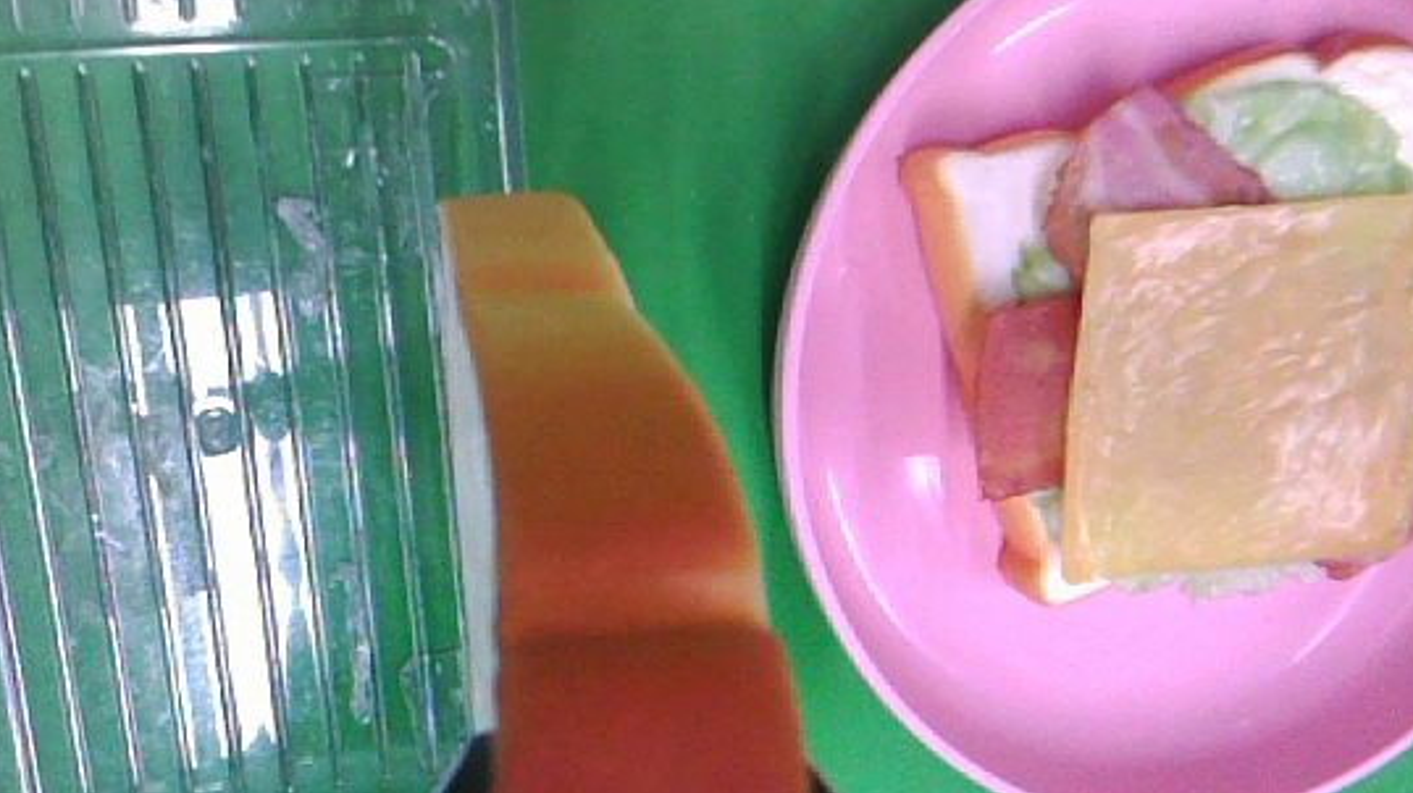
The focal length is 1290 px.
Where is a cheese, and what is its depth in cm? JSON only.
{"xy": [1254, 342], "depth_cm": 28.6}
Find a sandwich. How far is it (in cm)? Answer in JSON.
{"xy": [1201, 290], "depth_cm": 28.0}
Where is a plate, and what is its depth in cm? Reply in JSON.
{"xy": [1149, 712], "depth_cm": 32.8}
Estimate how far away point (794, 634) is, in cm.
31.9
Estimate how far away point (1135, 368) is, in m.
0.28
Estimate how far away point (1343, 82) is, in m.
0.29
